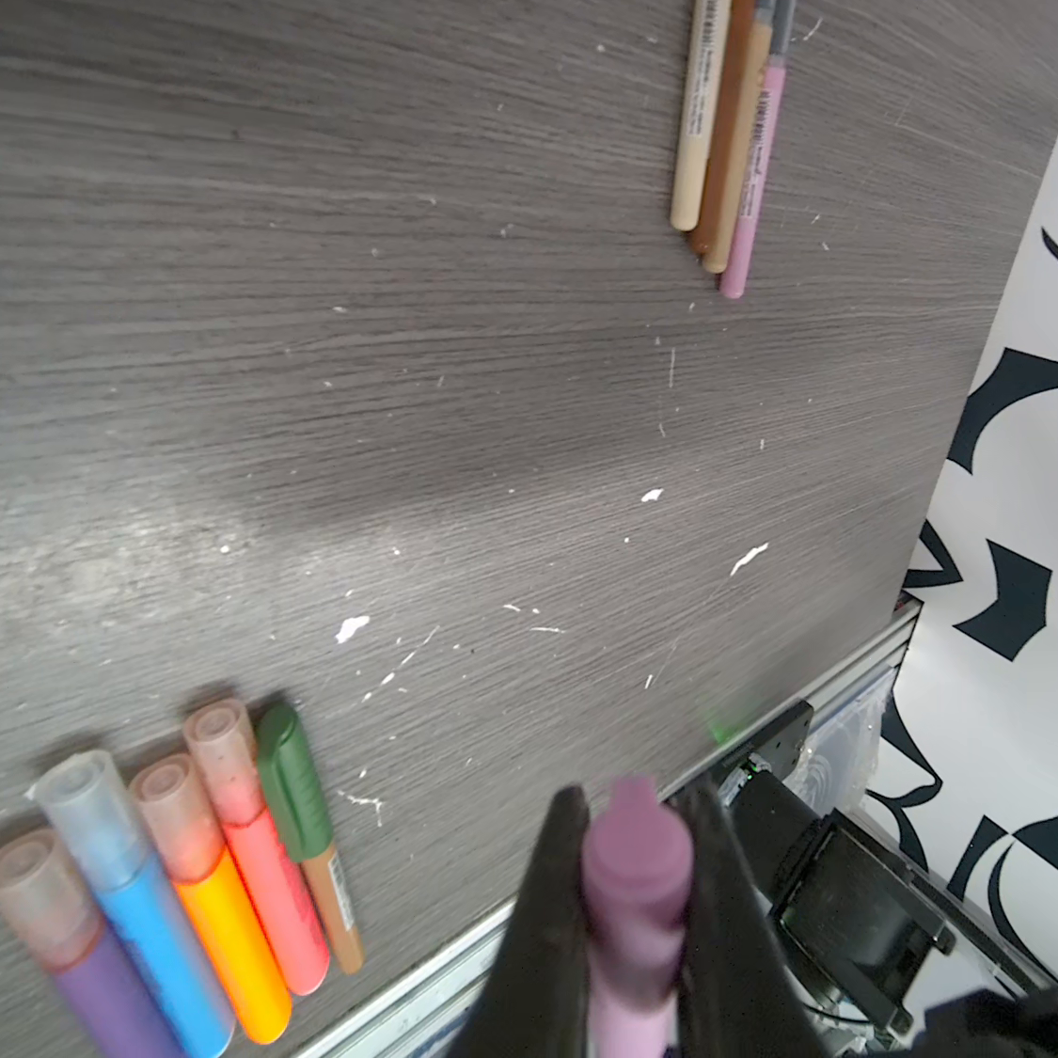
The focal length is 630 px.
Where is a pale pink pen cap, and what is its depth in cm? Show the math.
Pixel: (32, 879)
Opposite edges: (9, 843), (82, 958)
Size in the image = √((82 - 9)² + (958 - 843)²) = 136 px
Actual size ≈ 3.6 cm
Depth = focal length · actual size / size in the image = 630 · 3.6 / 136 = 16.7 cm
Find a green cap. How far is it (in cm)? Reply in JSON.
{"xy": [289, 773], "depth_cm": 19.3}
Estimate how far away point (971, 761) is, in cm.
64.9
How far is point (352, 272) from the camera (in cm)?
16.7
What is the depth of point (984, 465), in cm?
60.0
